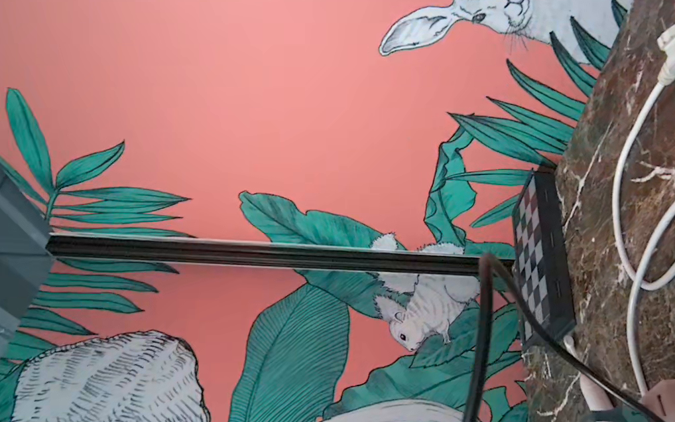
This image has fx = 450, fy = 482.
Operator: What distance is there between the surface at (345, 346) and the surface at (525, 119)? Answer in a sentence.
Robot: A straight line from the surface at (345, 346) to the surface at (525, 119) would be 51.5 centimeters long.
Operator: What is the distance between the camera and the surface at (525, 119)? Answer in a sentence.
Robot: Looking through the camera, the surface at (525, 119) is about 64.1 centimeters away.
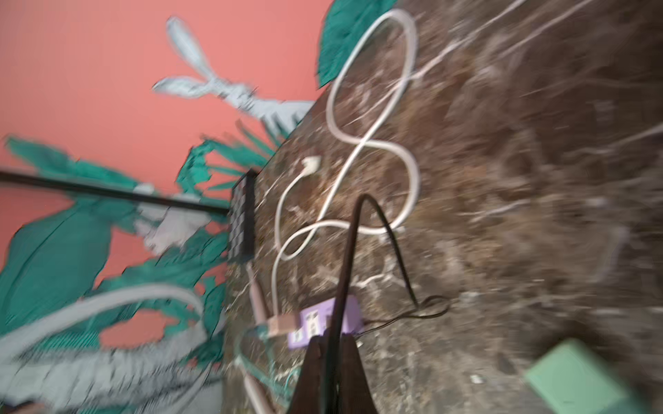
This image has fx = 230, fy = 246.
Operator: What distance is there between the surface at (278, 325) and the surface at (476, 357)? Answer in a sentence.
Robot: A straight line from the surface at (278, 325) to the surface at (476, 357) would be 26.5 centimeters long.
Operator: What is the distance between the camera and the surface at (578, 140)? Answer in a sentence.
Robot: Looking through the camera, the surface at (578, 140) is about 18.5 centimeters away.
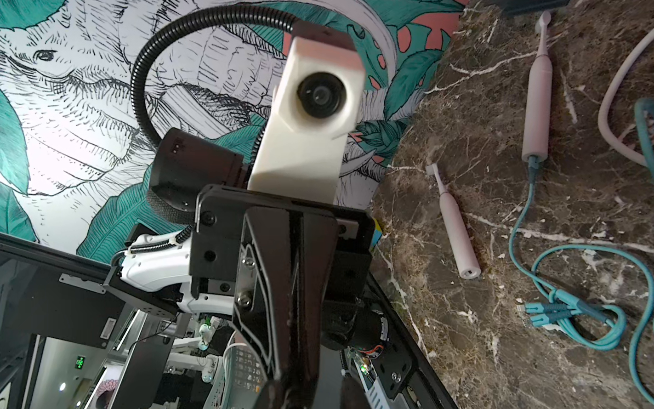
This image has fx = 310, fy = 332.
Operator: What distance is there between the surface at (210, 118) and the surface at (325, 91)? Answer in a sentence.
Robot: A straight line from the surface at (210, 118) to the surface at (325, 91) would be 59.2 centimeters long.
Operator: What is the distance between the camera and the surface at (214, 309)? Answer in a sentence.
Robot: Looking through the camera, the surface at (214, 309) is about 44.9 centimeters away.
